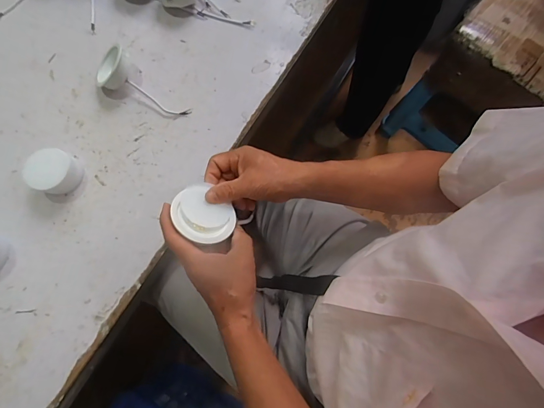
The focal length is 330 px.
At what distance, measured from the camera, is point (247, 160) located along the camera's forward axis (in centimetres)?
39.0

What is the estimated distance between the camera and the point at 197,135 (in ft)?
1.686

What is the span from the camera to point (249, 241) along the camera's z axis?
36.3cm

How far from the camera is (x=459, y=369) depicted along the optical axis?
0.216m

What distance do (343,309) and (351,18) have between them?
1.077 metres

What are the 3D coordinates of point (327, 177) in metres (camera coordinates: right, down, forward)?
(0.066, -0.031, 0.397)

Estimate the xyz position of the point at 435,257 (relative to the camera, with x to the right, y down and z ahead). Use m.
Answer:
(0.138, 0.046, 0.280)

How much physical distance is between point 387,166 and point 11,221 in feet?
1.711

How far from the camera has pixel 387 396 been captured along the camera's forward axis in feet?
0.847

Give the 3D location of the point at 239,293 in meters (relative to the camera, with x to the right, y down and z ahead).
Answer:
(-0.033, 0.091, 0.336)

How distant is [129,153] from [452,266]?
0.451 meters

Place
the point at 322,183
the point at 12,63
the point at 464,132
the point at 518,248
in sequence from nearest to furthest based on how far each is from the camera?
the point at 518,248
the point at 322,183
the point at 12,63
the point at 464,132

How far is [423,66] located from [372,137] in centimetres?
33.7

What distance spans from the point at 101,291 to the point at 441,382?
412 millimetres

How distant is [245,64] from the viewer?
548 mm

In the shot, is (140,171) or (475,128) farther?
(140,171)

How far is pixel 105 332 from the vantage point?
1.430ft

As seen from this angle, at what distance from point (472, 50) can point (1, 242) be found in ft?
3.543

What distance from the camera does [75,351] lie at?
1.397 feet

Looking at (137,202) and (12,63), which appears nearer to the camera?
(137,202)

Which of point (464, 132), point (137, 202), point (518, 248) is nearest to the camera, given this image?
point (518, 248)

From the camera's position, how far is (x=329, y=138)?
51.46 inches

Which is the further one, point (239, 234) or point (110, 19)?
point (110, 19)
